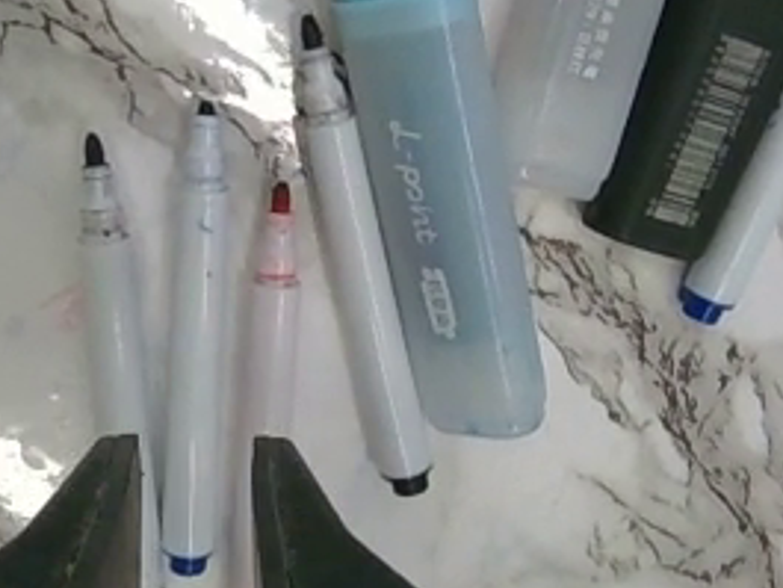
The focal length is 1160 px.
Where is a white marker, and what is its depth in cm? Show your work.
Location: (199, 288)
Edge pixels: (190, 575), (202, 102)
Apparent size = √((202 − 190)² + (575 − 102)²) = 473 px
Physical size ≈ 8.4 cm
Depth = focal length × physical size ÷ apparent size = 1160 × 8.4 ÷ 473 = 20.6 cm
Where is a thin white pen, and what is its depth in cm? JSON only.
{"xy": [113, 305], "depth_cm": 20.1}
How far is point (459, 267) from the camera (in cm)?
19.1
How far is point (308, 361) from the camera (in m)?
0.21
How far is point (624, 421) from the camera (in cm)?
22.7
